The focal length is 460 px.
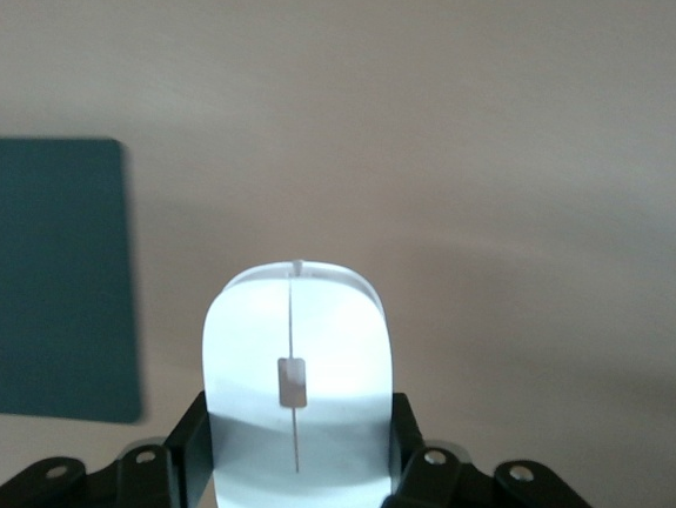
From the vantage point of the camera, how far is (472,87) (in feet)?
0.899

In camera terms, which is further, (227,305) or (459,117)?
(459,117)

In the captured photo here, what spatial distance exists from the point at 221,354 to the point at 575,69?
10.23 inches

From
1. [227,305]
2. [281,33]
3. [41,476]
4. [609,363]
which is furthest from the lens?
[609,363]

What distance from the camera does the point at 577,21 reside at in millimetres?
263

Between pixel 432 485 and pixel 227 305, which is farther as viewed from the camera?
pixel 227 305

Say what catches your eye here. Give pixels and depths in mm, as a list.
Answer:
- white mouse [298,394]: 132 mm

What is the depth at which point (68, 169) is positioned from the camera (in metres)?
0.301

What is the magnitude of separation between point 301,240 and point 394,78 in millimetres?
116

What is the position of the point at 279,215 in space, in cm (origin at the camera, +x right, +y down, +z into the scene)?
(-3.9, -2.5, 29.9)

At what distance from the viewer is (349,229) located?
29.7cm

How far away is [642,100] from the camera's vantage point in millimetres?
269

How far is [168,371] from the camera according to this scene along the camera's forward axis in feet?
1.073

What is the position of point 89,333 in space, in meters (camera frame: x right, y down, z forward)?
(-0.180, 0.058, 0.325)

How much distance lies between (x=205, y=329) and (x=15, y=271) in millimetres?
268

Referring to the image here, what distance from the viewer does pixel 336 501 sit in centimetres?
14.0

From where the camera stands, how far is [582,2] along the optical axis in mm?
261

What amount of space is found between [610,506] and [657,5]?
0.325 metres
